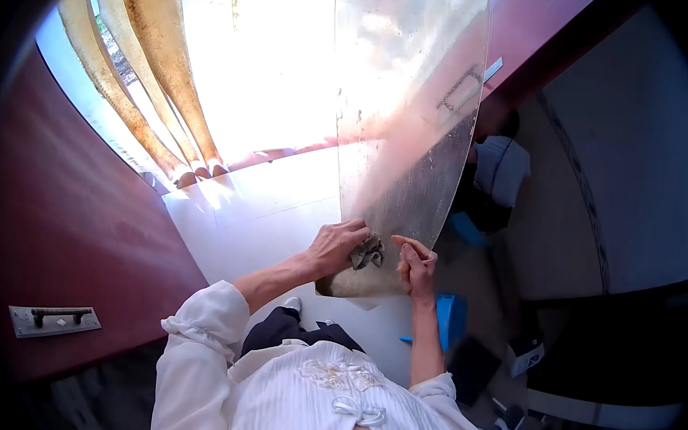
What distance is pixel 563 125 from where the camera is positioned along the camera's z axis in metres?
0.961

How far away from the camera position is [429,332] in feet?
1.293

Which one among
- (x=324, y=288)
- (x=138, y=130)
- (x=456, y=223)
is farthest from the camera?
(x=456, y=223)

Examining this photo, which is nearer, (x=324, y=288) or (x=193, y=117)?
(x=324, y=288)

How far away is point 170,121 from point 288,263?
1024 mm

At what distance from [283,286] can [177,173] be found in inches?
56.79

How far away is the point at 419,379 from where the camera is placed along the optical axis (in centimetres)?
35.4

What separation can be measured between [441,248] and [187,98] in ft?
5.615

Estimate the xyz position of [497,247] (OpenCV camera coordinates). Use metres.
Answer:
(1.077, 0.215, 1.468)

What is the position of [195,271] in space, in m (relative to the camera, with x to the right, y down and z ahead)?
(-0.763, 0.274, 1.058)

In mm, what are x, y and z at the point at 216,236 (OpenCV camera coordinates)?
(-776, 117, 1335)

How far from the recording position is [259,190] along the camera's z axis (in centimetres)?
150.0

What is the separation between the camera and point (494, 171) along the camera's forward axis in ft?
4.000

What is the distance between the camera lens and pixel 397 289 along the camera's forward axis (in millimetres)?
447

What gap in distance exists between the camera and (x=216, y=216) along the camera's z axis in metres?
1.399

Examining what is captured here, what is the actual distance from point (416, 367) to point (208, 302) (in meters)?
0.368

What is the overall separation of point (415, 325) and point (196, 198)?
63.68 inches

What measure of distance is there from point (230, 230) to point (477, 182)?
59.81 inches

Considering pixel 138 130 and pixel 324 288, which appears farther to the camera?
pixel 138 130

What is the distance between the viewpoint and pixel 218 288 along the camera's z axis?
0.977 feet

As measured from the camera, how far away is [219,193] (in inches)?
58.85

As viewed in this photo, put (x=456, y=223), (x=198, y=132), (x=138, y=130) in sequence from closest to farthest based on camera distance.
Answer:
(x=138, y=130)
(x=198, y=132)
(x=456, y=223)

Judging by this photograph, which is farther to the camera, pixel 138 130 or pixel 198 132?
pixel 198 132
